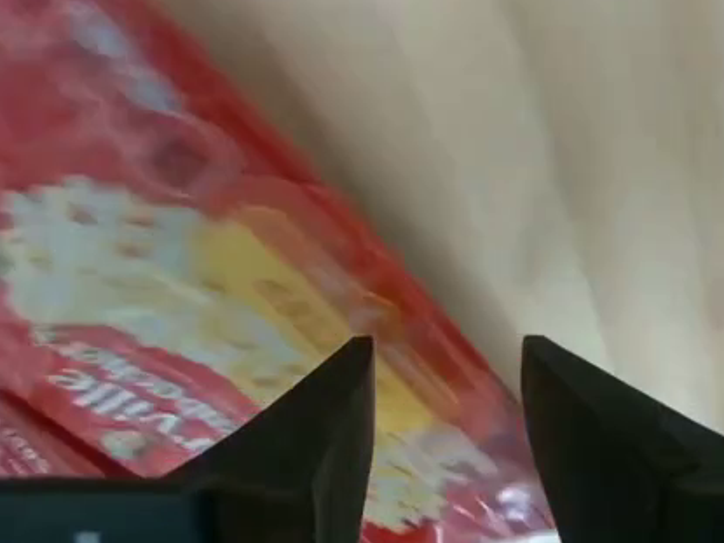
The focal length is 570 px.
[request] Is the separation between the bag at (178, 292) and the camera under 3 inches? Return a boolean.
[reply] False
[request] Estimate how far from the lens the spot at pixel (398, 205) is. Reply in plain English.
[reply] About 4.5 inches from the camera.
[request] Of the spot at pixel (677, 419) and the spot at pixel (4, 117), which has the smaller depth? Reply in plain English.
[reply] The spot at pixel (677, 419), by the look of it.
[request] Estimate the distance that separates the bag at (178, 292) and the spot at pixel (46, 231). Reply in plain English.
[reply] I'd say 1.2 inches.
[request] distance the spot at pixel (370, 374) and the spot at pixel (677, 419)
Reply in plain English.
[reply] 1.7 inches
[request] Depth order question: does the spot at pixel (370, 374) come after the spot at pixel (46, 231) going away from the camera? Return a boolean.
[reply] False
[request] The spot at pixel (341, 154) is how far from the camera? Reply in plain English.
[reply] 4.3 inches or so.
[request] Find the distance between the spot at pixel (299, 304) and the camera. Reply in plain English.
[reply] 5.0 inches, roughly.
